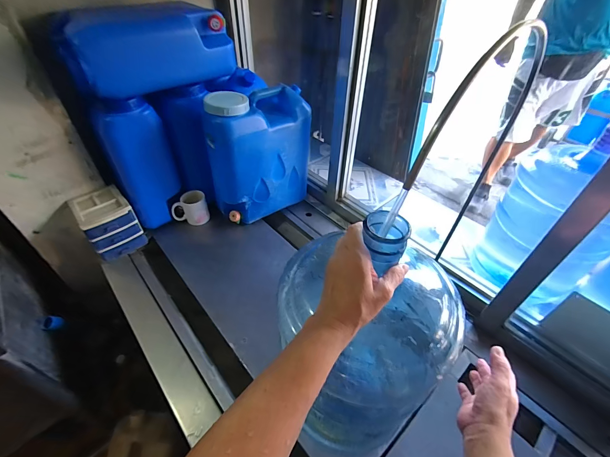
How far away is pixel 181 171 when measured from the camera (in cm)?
100.7

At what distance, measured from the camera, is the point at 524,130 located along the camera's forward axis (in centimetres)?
171.3

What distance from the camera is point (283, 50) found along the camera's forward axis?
1.422 meters

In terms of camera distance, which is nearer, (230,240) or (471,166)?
(230,240)

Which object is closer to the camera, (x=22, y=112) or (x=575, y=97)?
(x=22, y=112)

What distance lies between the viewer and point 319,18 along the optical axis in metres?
1.239

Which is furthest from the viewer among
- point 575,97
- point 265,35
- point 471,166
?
point 471,166

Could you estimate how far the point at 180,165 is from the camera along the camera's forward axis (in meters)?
0.999

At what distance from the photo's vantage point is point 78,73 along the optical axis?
2.187 ft

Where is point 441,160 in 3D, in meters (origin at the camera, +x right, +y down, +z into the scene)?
(1.049, -0.525, 2.276)

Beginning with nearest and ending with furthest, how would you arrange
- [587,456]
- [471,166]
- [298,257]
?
[298,257] < [587,456] < [471,166]

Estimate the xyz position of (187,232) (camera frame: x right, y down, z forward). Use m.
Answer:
(-0.420, 0.013, 1.053)

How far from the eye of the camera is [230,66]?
896mm

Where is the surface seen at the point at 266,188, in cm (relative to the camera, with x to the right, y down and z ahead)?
(-12.8, -13.5, 96.8)

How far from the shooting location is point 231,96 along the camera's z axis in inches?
31.61

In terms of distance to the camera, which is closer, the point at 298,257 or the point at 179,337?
the point at 298,257

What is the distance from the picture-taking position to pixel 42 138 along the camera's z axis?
80.4cm

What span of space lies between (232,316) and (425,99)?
1038 millimetres

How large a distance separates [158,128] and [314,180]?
22.40 inches

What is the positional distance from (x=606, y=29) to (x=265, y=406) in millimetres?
2008

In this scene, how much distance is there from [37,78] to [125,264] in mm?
536

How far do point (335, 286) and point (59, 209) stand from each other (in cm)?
96.4

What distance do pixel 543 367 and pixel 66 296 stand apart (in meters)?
1.443
